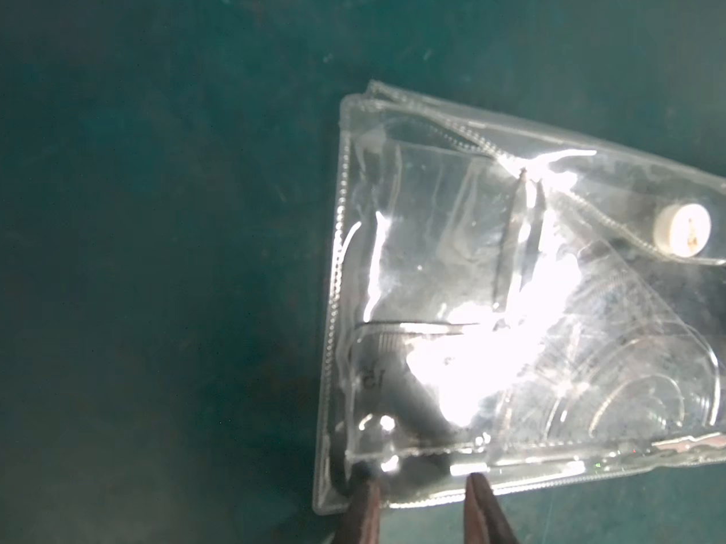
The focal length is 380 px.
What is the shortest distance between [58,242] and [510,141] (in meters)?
0.085

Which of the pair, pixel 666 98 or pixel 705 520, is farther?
pixel 705 520

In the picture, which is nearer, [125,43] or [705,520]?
[125,43]

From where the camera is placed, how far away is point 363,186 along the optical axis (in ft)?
0.257

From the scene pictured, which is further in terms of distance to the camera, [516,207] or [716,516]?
[716,516]

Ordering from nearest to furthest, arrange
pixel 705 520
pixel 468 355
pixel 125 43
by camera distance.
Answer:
pixel 125 43 → pixel 468 355 → pixel 705 520

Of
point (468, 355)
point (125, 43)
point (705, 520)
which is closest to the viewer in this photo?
point (125, 43)

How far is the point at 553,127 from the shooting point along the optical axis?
83 mm

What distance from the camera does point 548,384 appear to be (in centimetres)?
9.6

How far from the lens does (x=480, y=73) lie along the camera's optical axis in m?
0.079

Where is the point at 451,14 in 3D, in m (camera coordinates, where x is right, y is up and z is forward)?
(0.018, 0.047, 0.075)

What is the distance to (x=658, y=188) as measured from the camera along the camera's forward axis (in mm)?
92

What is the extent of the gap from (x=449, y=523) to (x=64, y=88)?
118 mm

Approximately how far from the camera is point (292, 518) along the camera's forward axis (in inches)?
3.55

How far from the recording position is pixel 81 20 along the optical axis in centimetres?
6.7

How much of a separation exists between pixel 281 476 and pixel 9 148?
72 mm

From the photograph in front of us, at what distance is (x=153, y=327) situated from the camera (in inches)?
3.02

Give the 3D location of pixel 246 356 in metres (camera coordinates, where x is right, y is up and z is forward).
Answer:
(-0.023, -0.016, 0.081)

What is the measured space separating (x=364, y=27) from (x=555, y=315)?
0.074m

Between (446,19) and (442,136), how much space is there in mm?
20

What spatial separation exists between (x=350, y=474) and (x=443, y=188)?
65 mm

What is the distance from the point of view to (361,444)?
0.291 feet

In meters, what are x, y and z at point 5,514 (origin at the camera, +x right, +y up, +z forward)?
(-0.063, -0.041, 0.078)
